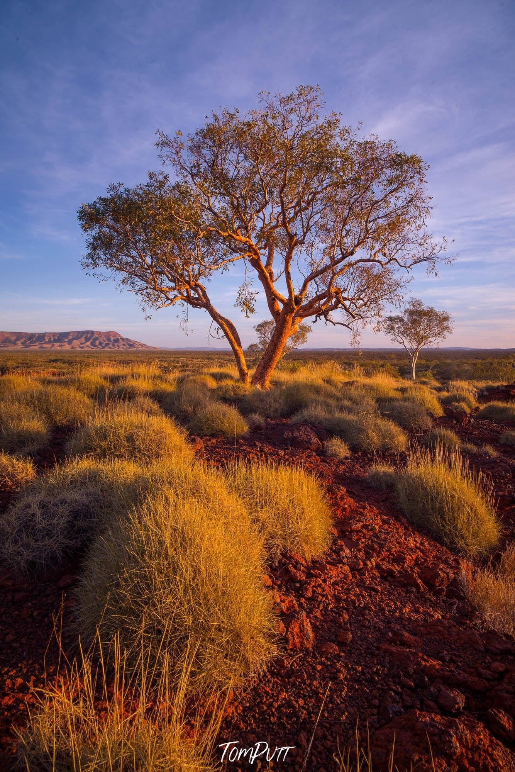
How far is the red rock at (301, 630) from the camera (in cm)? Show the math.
Edges: (300, 611), (300, 649)
Real size ≈ 25.5 cm
Size in the image = 649 - 611 = 38 px
Focal length ≈ 380 px
Distance from the camera = focal length * real size / size in the image = 380 * 25.5 / 38 = 255.0 cm
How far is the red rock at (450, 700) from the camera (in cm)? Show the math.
Edges: (436, 700), (464, 700)
Real size ≈ 15.2 cm
Size in the image = 464 - 436 = 28 px
Distance from the camera = focal length * real size / size in the image = 380 * 15.2 / 28 = 206.3 cm
